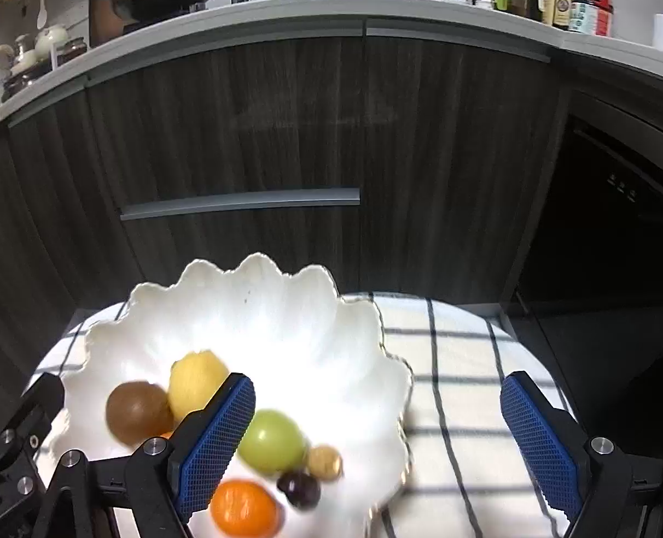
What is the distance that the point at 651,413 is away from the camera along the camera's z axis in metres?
0.29

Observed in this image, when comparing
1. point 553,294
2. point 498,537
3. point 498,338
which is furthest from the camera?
point 553,294

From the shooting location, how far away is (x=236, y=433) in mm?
94

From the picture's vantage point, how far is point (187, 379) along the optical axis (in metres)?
0.23

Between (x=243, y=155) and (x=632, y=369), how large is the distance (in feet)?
2.62

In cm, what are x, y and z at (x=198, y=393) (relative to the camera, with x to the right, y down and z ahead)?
(-9.9, 8.8, 22.1)

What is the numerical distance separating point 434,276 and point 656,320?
54.8 centimetres

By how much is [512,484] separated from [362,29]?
649 millimetres

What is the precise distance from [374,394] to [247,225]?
1.907 feet

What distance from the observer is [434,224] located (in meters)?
0.72

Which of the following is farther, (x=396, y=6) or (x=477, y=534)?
(x=396, y=6)

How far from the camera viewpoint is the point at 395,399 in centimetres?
20.4

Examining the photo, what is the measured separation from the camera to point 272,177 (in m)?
0.67

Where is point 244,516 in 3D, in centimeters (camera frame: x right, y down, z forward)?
(-5.9, 15.0, 16.2)

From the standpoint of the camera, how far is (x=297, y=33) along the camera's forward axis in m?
0.48

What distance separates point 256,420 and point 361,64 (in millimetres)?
563

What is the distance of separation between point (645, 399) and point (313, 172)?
72.2 centimetres

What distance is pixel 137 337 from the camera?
280mm

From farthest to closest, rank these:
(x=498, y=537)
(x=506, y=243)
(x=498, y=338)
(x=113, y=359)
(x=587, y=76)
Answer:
(x=506, y=243), (x=587, y=76), (x=498, y=338), (x=113, y=359), (x=498, y=537)

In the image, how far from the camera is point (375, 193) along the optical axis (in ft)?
2.23

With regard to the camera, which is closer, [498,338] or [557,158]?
[498,338]

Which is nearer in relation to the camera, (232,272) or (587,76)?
(232,272)

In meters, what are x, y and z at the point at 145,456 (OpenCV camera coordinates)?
(-0.049, 0.046, 0.066)
